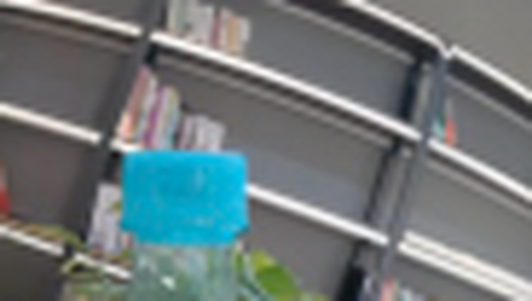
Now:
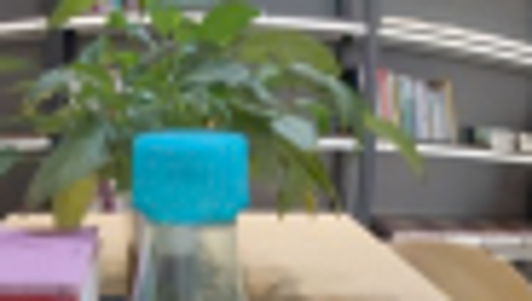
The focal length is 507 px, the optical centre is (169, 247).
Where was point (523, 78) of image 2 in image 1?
out of view
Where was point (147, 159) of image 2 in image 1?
moved
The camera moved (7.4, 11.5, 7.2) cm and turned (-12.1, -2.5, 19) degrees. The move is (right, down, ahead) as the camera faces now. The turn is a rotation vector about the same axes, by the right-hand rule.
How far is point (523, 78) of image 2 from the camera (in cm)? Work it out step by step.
Same point in image 1: out of view, so can't triangulate
Depth: about 184.3 cm
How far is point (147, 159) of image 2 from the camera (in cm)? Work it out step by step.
Same point in image 1: it moved, so can't triangulate
Depth: about 12.0 cm
